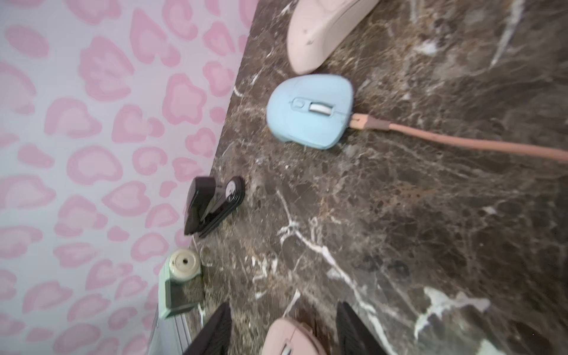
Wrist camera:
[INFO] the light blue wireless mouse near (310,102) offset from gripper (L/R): Right 2.3 cm
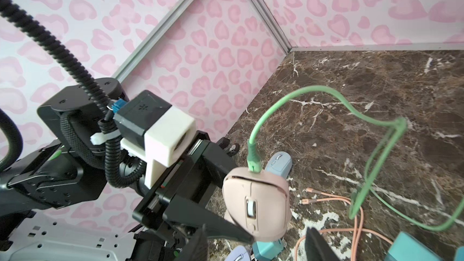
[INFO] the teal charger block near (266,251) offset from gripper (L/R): Right 2.0 cm
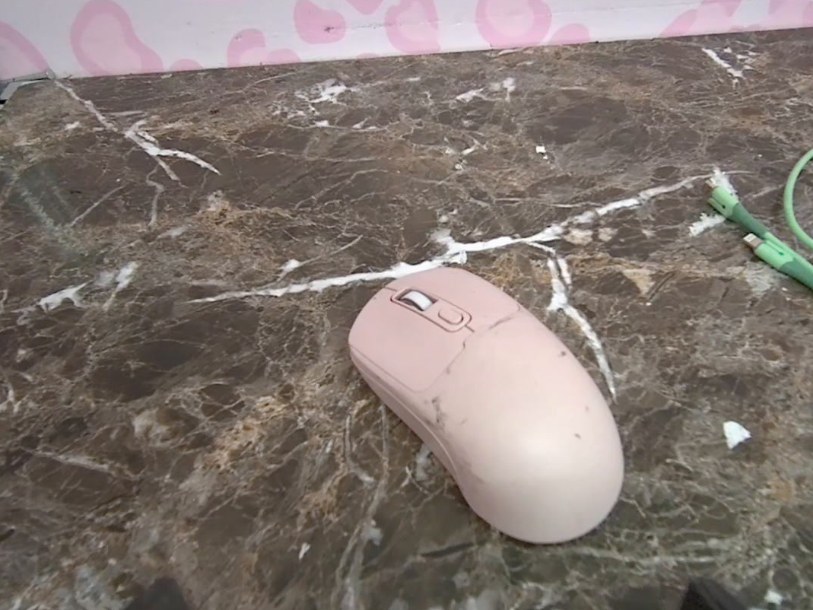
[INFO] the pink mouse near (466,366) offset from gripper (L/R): Right 1.1 cm
